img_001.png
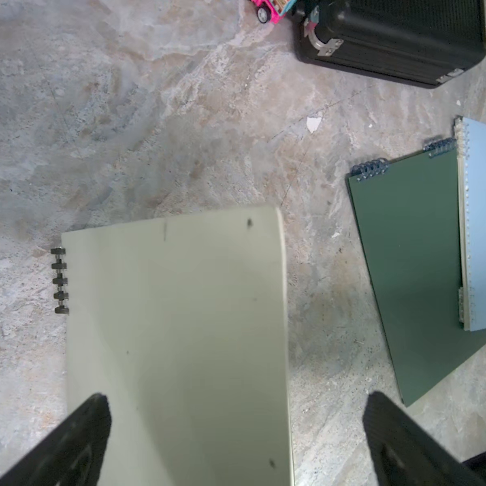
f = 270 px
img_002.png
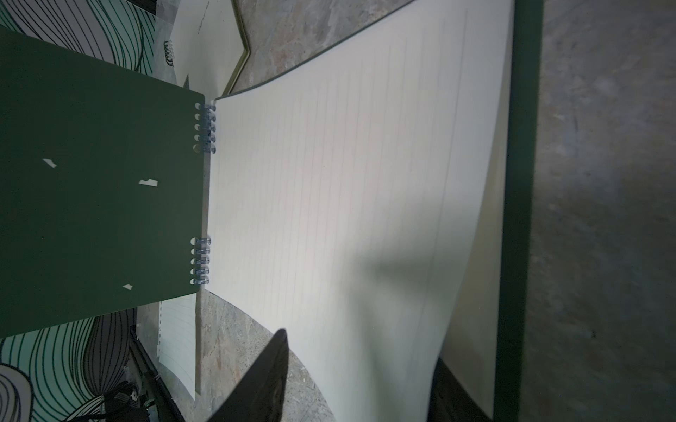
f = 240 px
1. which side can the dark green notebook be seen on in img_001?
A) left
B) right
B
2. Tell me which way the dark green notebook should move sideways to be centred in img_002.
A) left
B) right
B
